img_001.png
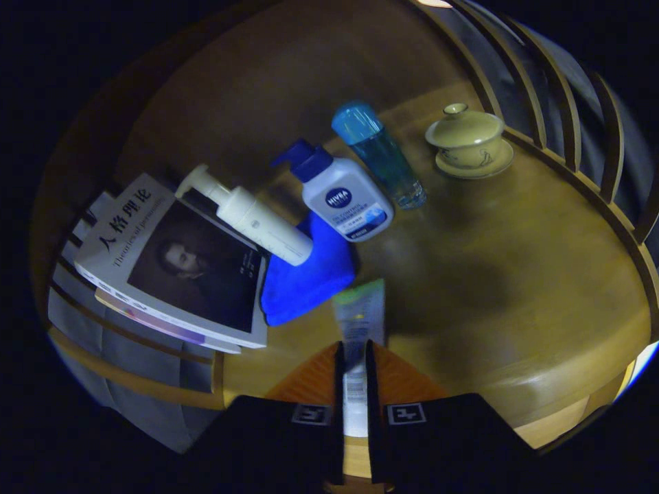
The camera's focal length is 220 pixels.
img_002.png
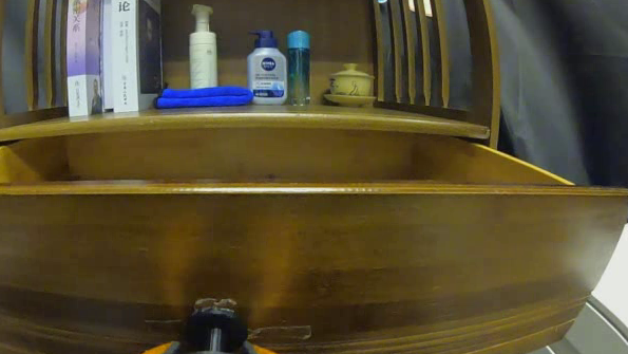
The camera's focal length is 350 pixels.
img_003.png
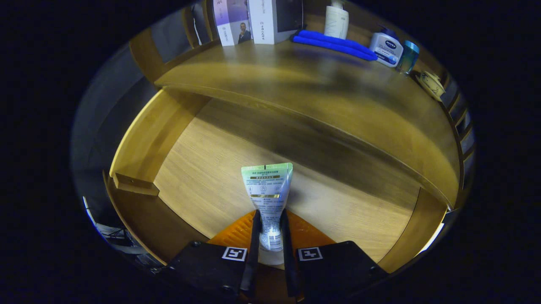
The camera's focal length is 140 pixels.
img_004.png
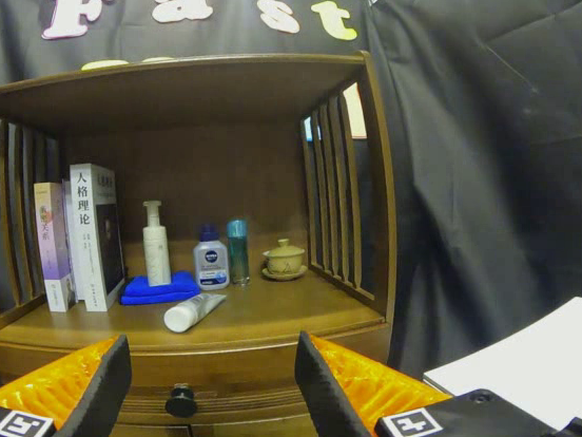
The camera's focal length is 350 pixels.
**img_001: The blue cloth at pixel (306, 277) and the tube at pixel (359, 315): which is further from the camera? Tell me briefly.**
The blue cloth is more distant.

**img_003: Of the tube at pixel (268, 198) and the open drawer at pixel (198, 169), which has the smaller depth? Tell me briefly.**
The tube, it seems.

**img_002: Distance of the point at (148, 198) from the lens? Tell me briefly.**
Looks like 4.6 in.

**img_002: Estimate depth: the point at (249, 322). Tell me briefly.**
Estimated at 5.5 in.

